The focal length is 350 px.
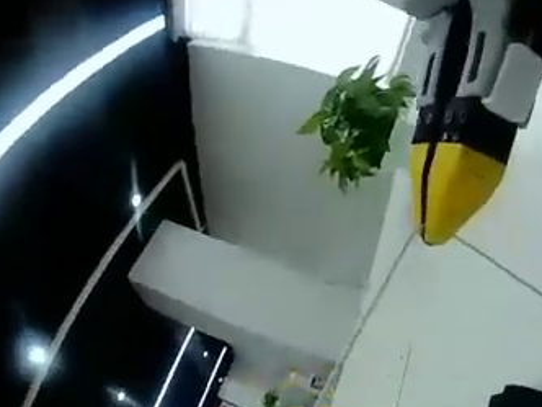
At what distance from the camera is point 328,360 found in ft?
8.372

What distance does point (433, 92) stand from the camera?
0.529 feet

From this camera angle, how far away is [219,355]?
205.32 inches

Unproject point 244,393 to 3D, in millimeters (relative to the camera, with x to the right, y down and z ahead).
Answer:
(-522, 3207, 5281)

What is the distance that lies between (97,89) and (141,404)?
4058 mm

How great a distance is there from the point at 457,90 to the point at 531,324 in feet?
0.707

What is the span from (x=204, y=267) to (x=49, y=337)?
1.577 meters

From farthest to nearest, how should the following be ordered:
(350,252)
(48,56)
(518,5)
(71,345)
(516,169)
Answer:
(350,252)
(71,345)
(48,56)
(516,169)
(518,5)

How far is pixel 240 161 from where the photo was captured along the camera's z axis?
338.9cm

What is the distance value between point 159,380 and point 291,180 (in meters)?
3.482

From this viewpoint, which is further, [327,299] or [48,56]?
[327,299]

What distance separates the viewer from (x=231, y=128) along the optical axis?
3.151 metres

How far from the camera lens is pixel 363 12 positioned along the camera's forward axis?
1.994 metres

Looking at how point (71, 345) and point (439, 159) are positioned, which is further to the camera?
point (71, 345)

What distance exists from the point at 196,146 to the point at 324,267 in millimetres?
2027

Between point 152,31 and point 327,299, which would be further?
point 327,299

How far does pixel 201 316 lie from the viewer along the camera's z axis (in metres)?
2.906

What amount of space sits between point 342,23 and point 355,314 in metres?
2.290

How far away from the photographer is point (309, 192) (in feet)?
10.813

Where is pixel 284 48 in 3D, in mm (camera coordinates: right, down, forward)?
(80, -1170, 2416)

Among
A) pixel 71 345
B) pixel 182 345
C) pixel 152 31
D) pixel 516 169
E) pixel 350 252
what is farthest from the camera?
pixel 182 345

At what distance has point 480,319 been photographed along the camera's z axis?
313 mm

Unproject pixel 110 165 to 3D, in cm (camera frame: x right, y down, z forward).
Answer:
(-135.5, -35.0, 269.2)
